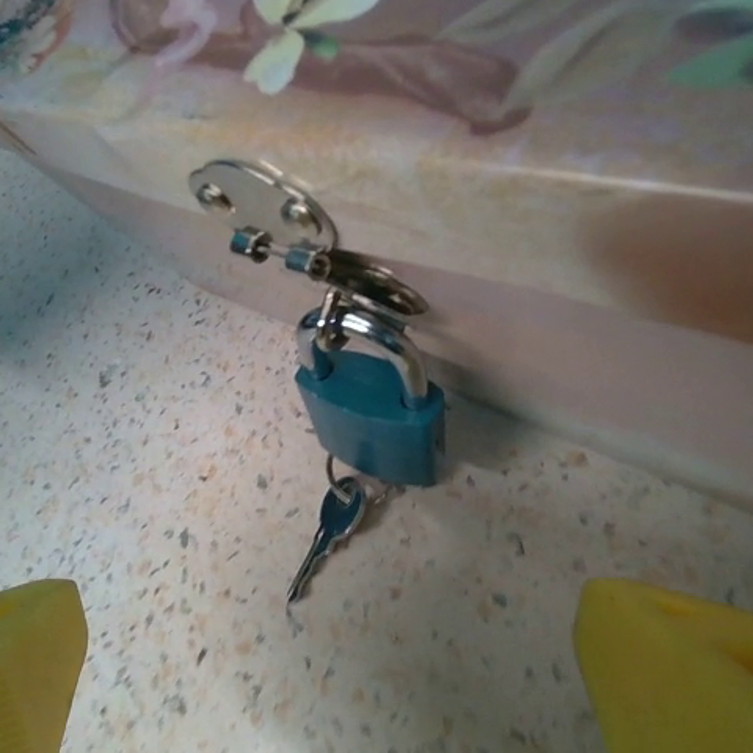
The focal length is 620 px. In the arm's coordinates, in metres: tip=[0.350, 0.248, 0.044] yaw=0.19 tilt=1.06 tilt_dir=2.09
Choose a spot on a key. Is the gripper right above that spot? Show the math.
Key: at (339, 518)
Going straight down, the gripper lands at: (415, 634)
Offset right in the picture: about -0.016 m
Offset up in the picture: about 0.024 m
Picture right, in the arm's axes = (cos(yaw), sin(yaw)) = (cos(0.19), sin(0.19)) = (0.982, 0.189)
Picture up, in the arm's axes = (-sin(yaw), cos(yaw)) = (-0.189, 0.982)
Move = offset right * picture right + offset up * picture up = -0.016 * (0.982, 0.189) + 0.024 * (-0.189, 0.982) = (-0.020, 0.021) m
Goal = tip + move = (0.350, 0.248) + (-0.020, 0.021) = (0.330, 0.269) m
Length of the move = sqrt((-0.020)^2 + 0.021^2) = 0.029 m
Lined up (within 0.02 m)? 0.029 >= 0.02, so no
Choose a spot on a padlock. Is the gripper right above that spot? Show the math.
Padlock: at (377, 411)
Going straight down, the gripper lands at: (415, 634)
Offset right in the picture: about 0.012 m (measured parallel to the ground, though from here the point appears left of the landing spot)
Offset up in the picture: about 0.028 m
Picture right, in the arm's axes = (cos(yaw), sin(yaw)) = (cos(0.19), sin(0.19)) = (0.982, 0.189)
Picture up, in the arm's axes = (-sin(yaw), cos(yaw)) = (-0.189, 0.982)
Move = offset right * picture right + offset up * picture up = 0.012 * (0.982, 0.189) + 0.028 * (-0.189, 0.982) = (0.006, 0.030) m
Goal = tip + move = (0.350, 0.248) + (0.006, 0.030) = (0.356, 0.278) m
Length of the move = sqrt(0.006^2 + 0.030^2) = 0.031 m
Lined up (within 0.02 m)? 0.031 >= 0.02, so no
